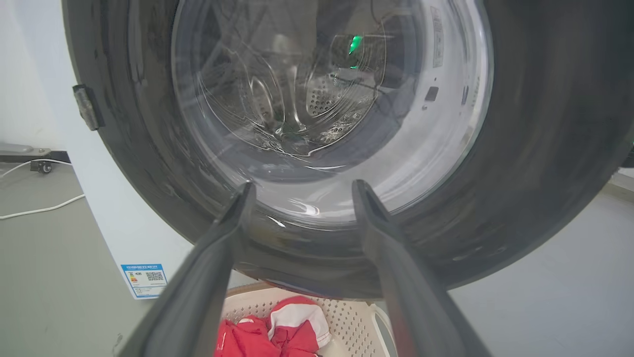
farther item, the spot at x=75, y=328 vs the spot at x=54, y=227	The spot at x=54, y=227.
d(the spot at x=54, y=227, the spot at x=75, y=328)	13.8in.
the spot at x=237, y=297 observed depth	16.1in.
